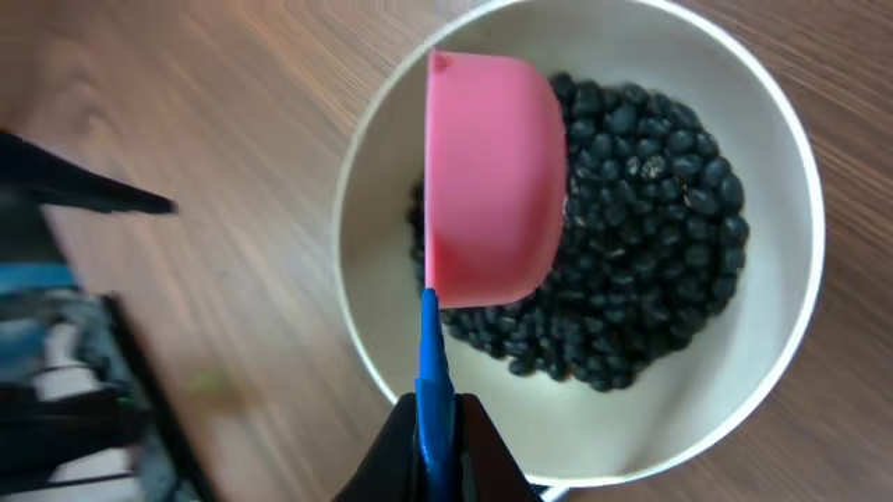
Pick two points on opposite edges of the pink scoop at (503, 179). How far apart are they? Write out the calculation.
True span ≈ 3.9 cm
Endpoints: (424, 179), (564, 179)
Span in pixels = 564 − 424 = 140 px
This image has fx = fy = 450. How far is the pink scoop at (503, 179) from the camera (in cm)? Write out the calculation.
Distance = focal length × true span ÷ span in pixels = 450 × 3.9 ÷ 140 = 12.5 cm
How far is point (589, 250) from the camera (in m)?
0.187
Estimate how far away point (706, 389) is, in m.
0.149
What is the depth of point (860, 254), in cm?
18.5
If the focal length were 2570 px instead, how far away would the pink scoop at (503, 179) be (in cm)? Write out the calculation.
Distance = focal length × true span ÷ span in pixels = 2570 × 3.9 ÷ 140 = 71.6 cm
